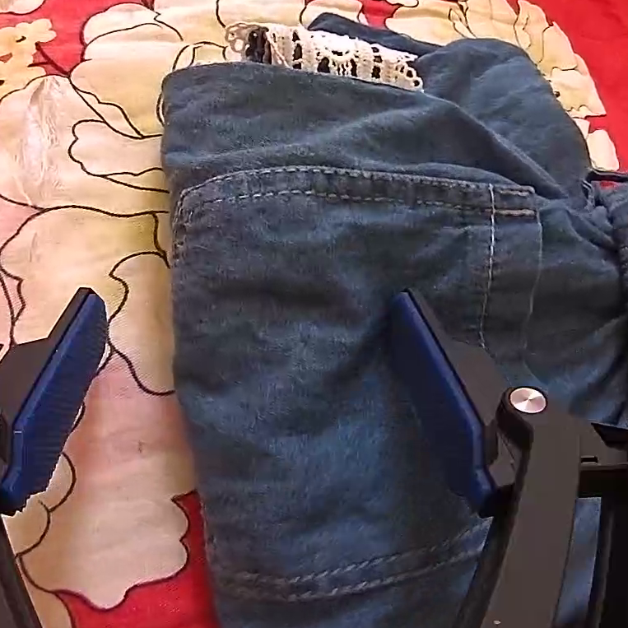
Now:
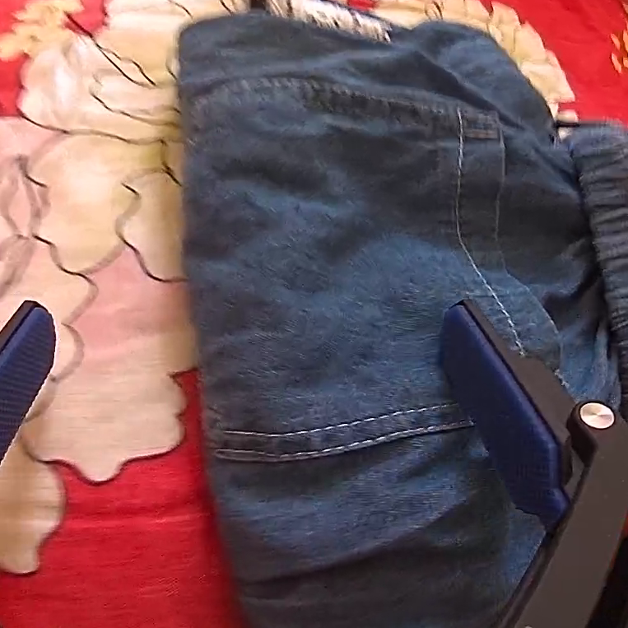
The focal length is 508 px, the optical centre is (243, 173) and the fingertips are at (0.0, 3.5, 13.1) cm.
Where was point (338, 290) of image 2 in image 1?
[346, 421]
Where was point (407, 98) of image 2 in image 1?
[434, 174]
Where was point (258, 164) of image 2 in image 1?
[259, 282]
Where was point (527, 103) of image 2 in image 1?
[562, 141]
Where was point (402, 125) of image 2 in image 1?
[428, 209]
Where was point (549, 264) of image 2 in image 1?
[577, 345]
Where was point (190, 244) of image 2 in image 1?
[183, 372]
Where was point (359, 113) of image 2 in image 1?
[379, 199]
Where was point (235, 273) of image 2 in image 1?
[234, 415]
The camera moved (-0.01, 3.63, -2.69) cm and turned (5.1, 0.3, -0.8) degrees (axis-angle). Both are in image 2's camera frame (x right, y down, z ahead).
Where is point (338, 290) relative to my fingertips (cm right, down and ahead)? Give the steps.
Match in image 1: (346, 421)
Lens distortion: too large to triangulate
Depth by eye ≈ 11.8 cm
Right of the camera = (x - centre x) × depth / focal length = (338 - 243) × 11.8 / 508 = 2.2 cm
Down from the camera = (y - centre y) × depth / focal length = (290 - 173) × 11.8 / 508 = 2.7 cm
From the fingertips = (right, down, depth) - fingertips = (2.2, 2.7, 11.8) - (0.0, 3.5, 13.1) = (2.2, -0.8, -1.3) cm
Is that point where the fingertips would close? maybe
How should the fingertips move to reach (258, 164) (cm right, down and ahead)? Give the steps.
Match in image 1: (259, 282)
Lens distortion: small
Without the rotation = (259, 282) rotated by (-5.1, -0.3, 0.8) degrees = (255, 331)
Disparity in y = 331 - 164 = 167 px
Pixels from centre = 331 - 173 = 158 px
Depth = (focal length × move down - pixels from centre × move ahead) / disparity = (508 × 3.63 - 158 × (-2.69)) / 167 = (1844.04 - (-425.02)) / 167 = 2269.06 / 167 = 13.6 cm
Right of the camera = (x - centre x) × depth / focal length = (258 - 243) × 13.6 / 508 = 0.4 cm
Down from the camera = (y - centre y) × depth / focal length = (164 - 173) × 13.6 / 508 = -0.2 cm
From the fingertips = (right, down, depth) - fingertips = (0.4, -0.2, 13.6) - (0.0, 3.5, 13.1) = (0.4, -3.7, 0.5) cm
Is that point where the fingertips would close? no
